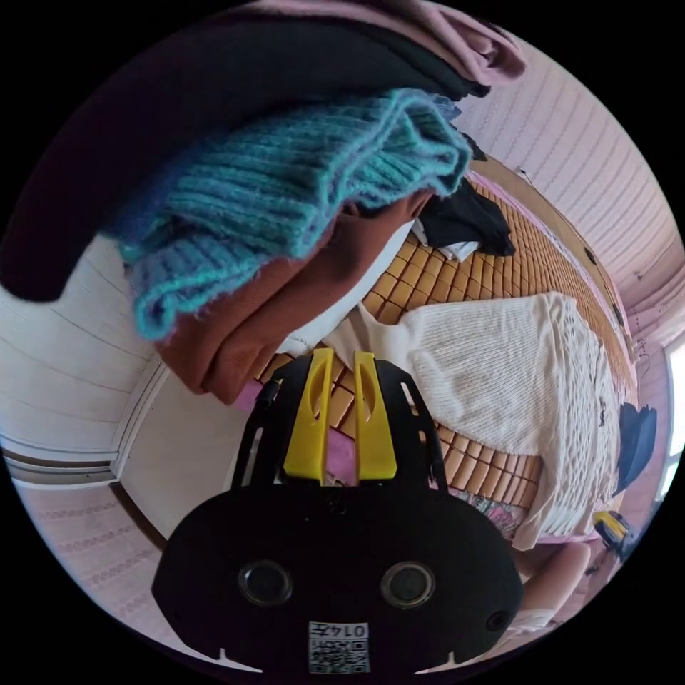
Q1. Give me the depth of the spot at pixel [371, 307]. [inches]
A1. 9.6 in

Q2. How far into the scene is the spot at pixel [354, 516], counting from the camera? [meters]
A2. 0.044 m

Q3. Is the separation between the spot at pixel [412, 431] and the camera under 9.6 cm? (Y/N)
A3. Y

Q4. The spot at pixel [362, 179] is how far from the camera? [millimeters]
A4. 83 mm

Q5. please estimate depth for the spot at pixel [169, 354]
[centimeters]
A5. 7.2 cm

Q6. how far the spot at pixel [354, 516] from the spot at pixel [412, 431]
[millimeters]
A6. 40 mm

